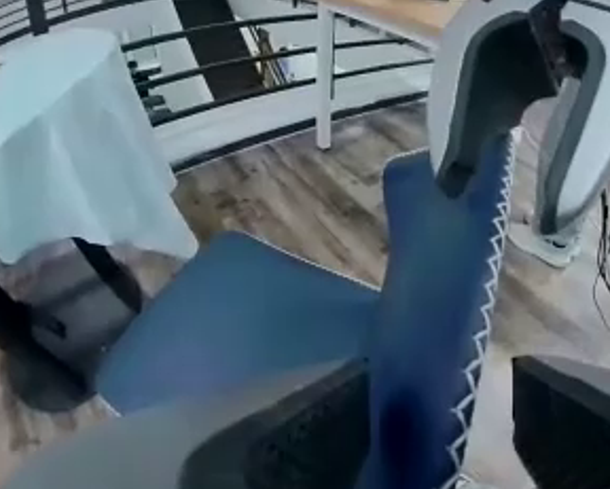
Question: How much distance separates the camera from the surface at [532, 79]?
A) 8.0 cm
B) 37.2 cm
C) 22.3 cm
D) 13.3 cm
Answer: D

Question: Range to the surface at [524, 265]?
A) 586.8 cm
B) 331.0 cm
C) 105.4 cm
D) 186.8 cm
Answer: C

Question: How much distance separates the camera from the surface at [195, 183]?
A) 43.3 cm
B) 81.1 cm
C) 152.1 cm
D) 285.1 cm
Answer: C

